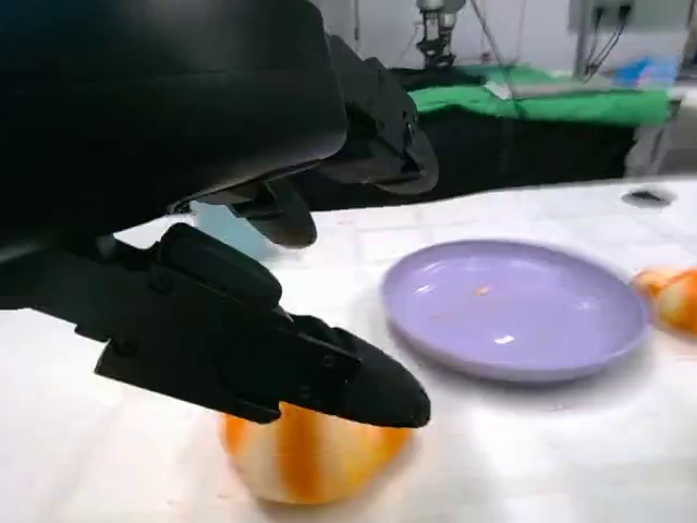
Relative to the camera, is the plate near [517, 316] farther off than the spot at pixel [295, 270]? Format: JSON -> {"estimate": false}
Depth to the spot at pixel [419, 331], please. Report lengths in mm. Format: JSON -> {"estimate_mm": 332}
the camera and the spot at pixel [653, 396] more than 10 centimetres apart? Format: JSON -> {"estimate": true}
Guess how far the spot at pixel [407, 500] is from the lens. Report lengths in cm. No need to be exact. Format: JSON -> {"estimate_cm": 21}
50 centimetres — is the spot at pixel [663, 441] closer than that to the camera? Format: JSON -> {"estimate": true}
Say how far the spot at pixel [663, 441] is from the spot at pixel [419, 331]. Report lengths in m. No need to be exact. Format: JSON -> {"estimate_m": 0.16}
